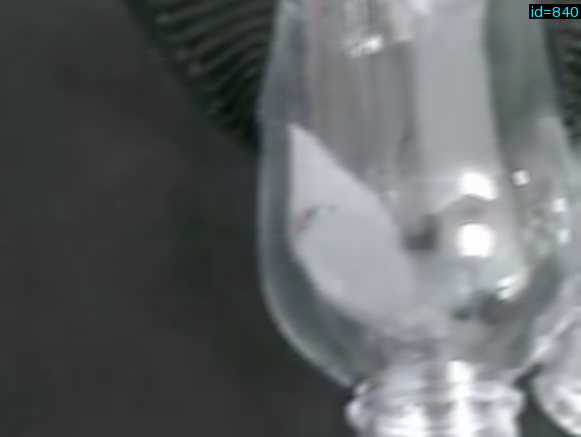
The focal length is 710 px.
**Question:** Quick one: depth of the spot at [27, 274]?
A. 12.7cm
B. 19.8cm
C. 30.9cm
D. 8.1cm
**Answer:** A. 12.7cm

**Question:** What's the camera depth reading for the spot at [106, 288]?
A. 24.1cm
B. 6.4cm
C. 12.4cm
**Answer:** C. 12.4cm

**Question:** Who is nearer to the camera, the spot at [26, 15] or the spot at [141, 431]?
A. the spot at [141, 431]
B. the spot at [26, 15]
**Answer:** A. the spot at [141, 431]

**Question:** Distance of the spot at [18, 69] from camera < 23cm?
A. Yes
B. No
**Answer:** A. Yes

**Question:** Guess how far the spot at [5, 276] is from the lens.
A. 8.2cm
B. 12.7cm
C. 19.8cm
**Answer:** B. 12.7cm

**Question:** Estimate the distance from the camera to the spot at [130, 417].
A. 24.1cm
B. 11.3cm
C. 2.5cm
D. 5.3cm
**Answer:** B. 11.3cm

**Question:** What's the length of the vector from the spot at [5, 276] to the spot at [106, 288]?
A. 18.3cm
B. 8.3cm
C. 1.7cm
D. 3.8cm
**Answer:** C. 1.7cm

